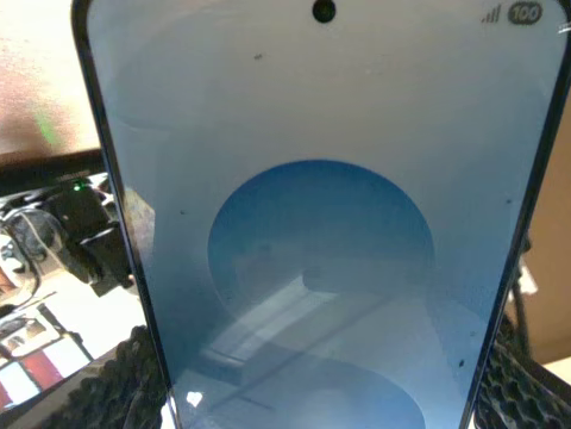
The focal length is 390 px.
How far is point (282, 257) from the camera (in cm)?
7.2
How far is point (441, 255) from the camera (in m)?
0.071
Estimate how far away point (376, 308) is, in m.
0.077
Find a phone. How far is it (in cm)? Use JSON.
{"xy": [328, 129], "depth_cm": 6.1}
